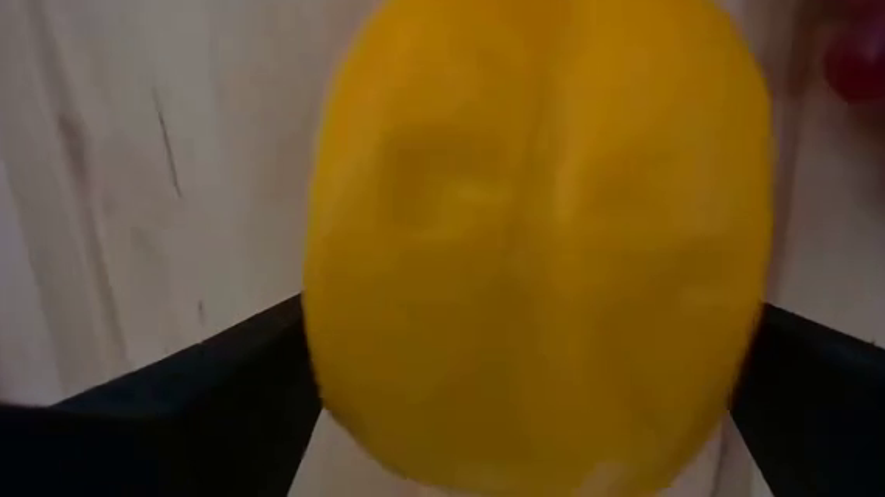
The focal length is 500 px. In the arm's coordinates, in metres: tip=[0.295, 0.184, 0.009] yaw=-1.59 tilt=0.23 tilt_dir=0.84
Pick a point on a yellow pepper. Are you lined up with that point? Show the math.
Yellow pepper: at (536, 233)
Where the gripper would land: (531, 310)
Error right in the picture ≈ 0.004 m
Error up in the picture ≈ 0.026 m
Picture right, in the arm's axes = (cos(yaw), sin(yaw)) = (cos(-1.59), sin(-1.59)) = (-0.019, -1.000)
Picture up, in the arm's axes = (-sin(yaw), cos(yaw)) = (1.000, -0.019)
Move = error right × picture right + error up × picture up = 0.004 × (-0.019, -1.000) + 0.026 × (1.000, -0.019) = (0.026, -0.004) m
Goal = tip + move = (0.295, 0.184) + (0.026, -0.004) = (0.321, 0.180) m
Distance to move = √(0.026² + (-0.004)²) = 0.026 m
Lined up (within 0.02 m)? 0.026 ≥ 0.02, so no
